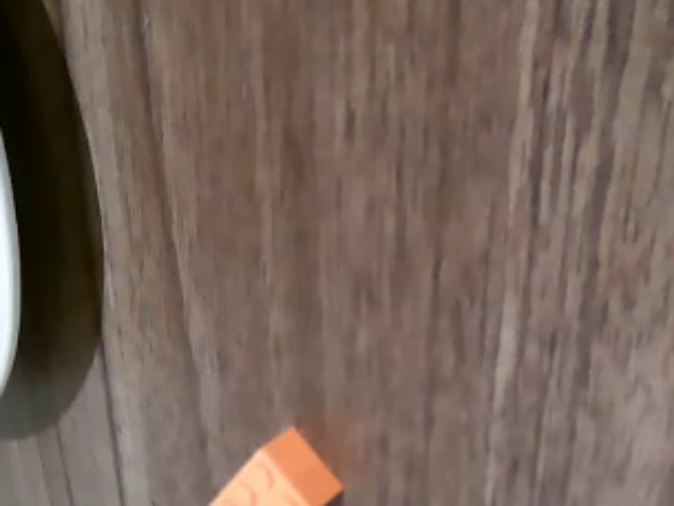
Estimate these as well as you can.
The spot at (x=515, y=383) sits 4.4 inches from the camera.
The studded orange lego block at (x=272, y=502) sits 5.5 inches from the camera.
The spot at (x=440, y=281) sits 4.6 inches from the camera.
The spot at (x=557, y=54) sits 3.9 inches from the camera.
